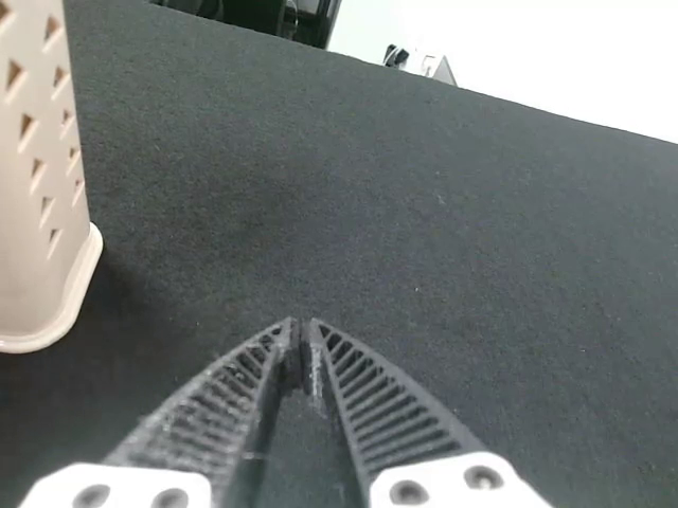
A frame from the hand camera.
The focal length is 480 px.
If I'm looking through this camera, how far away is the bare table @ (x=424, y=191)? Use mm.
328 mm

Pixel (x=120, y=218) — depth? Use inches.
9.8 in

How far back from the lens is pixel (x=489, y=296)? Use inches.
11.0 in

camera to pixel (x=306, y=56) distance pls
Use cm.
41.4 cm

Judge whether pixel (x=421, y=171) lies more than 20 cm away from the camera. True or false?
true

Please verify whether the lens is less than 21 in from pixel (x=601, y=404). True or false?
true

